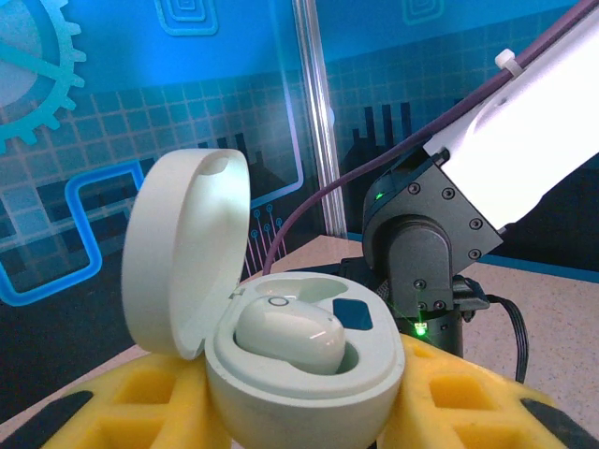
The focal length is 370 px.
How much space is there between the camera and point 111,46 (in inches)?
21.48

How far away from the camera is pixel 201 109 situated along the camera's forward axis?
0.665 meters

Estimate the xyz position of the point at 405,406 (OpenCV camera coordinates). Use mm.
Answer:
(18, 30, 60)

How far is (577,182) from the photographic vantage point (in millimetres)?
575

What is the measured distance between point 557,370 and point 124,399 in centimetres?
50.4

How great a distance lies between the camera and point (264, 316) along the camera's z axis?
0.064m

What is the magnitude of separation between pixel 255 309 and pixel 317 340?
1.2cm

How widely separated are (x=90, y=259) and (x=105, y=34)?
0.340 meters

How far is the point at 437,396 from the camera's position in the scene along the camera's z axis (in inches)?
2.61

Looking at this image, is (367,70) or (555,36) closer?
(555,36)

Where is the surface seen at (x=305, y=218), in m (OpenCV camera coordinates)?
(0.015, -0.013, 0.892)

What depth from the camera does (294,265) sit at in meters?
0.798

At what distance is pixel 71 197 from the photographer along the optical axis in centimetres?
53.0

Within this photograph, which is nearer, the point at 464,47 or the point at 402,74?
the point at 464,47

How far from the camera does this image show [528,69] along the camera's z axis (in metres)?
0.178

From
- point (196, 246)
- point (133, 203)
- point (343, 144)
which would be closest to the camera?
point (196, 246)

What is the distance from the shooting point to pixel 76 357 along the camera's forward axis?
1.822 feet

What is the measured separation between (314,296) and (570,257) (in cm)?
69.5

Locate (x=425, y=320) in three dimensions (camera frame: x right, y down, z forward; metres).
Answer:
(0.074, 0.057, 0.214)

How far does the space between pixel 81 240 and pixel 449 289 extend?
54.0 centimetres

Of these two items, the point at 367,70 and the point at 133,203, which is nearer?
the point at 133,203

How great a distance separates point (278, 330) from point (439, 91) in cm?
71.5

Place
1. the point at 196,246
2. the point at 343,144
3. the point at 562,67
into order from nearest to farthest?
the point at 196,246, the point at 562,67, the point at 343,144
